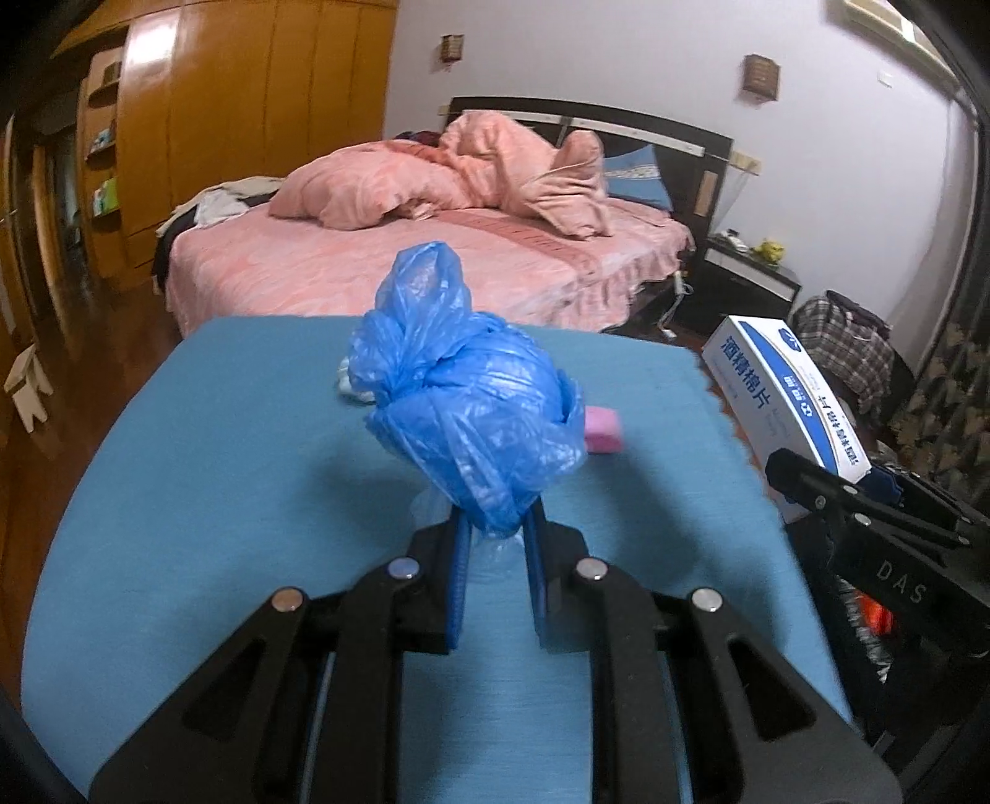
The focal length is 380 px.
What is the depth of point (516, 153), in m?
0.99
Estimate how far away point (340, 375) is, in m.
0.30
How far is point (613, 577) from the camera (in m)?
0.07
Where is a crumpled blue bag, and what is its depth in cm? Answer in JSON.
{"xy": [471, 396], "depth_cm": 10.2}
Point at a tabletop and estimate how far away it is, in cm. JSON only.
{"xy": [217, 495], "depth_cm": 19.7}
